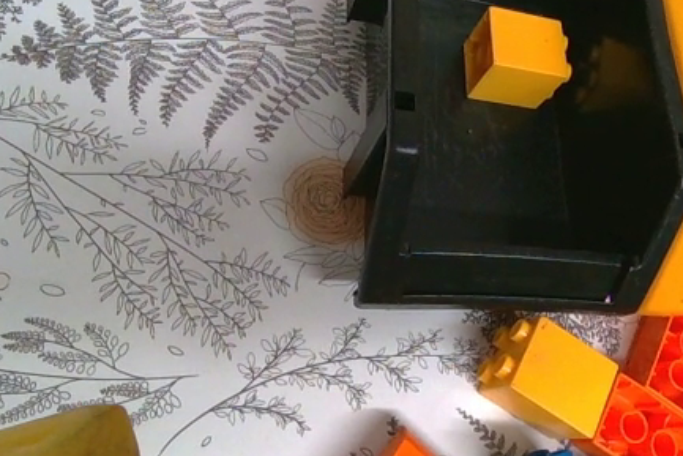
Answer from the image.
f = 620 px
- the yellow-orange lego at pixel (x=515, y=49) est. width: 52 mm.
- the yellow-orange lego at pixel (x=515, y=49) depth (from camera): 280 mm.
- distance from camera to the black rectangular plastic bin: 294 mm.
